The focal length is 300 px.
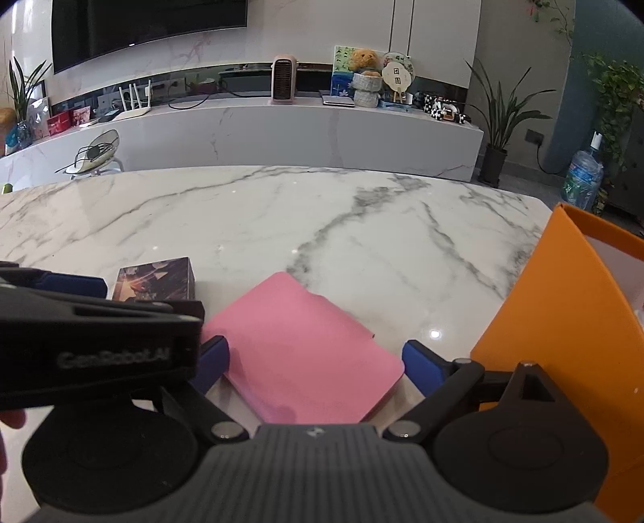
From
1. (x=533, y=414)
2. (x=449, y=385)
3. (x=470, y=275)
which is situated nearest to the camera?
(x=533, y=414)

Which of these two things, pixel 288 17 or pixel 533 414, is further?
pixel 288 17

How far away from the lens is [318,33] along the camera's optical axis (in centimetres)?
116.6

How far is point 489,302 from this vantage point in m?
0.22

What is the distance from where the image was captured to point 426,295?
8.87 inches

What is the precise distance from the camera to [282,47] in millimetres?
1213

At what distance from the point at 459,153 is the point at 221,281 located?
1.52 meters

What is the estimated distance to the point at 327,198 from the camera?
13.03 inches

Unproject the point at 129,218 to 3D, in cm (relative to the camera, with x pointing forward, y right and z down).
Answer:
(28.6, -20.7, -5.9)

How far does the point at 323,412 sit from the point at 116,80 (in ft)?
6.43

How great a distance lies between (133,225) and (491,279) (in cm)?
36.0

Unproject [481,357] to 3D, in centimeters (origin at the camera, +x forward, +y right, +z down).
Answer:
(16.2, 10.2, 5.4)

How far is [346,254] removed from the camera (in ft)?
0.84

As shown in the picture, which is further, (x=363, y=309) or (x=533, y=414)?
(x=363, y=309)

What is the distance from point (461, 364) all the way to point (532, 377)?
2.6 centimetres

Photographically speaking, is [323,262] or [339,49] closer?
[323,262]

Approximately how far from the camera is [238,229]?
0.28 m

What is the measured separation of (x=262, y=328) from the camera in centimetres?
16.6

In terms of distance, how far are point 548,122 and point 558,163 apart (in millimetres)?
352

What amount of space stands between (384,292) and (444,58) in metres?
1.67

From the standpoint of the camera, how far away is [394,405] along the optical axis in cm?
15.7

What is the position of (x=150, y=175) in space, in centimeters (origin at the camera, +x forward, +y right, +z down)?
(37.0, -23.8, -13.7)

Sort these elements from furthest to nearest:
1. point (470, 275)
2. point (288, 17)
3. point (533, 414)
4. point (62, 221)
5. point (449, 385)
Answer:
point (288, 17)
point (62, 221)
point (470, 275)
point (449, 385)
point (533, 414)
